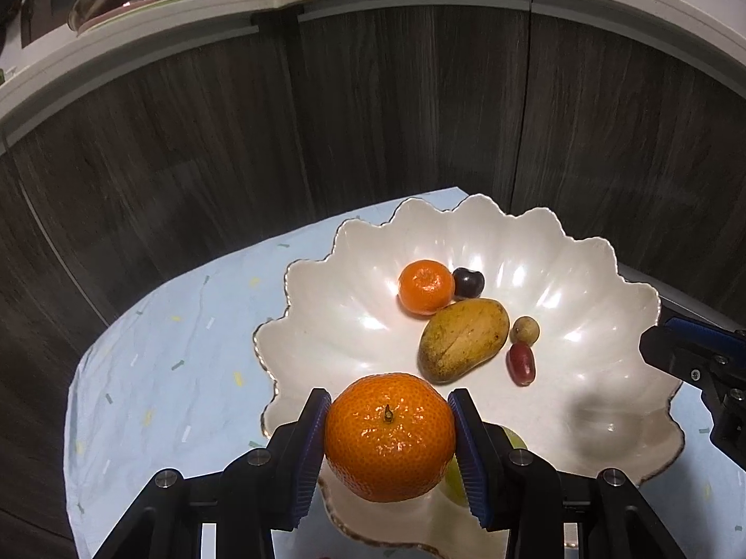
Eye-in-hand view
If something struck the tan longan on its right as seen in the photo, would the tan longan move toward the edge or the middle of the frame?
the middle
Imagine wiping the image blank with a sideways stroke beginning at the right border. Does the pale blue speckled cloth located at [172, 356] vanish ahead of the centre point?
no
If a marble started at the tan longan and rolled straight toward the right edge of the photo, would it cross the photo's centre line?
no
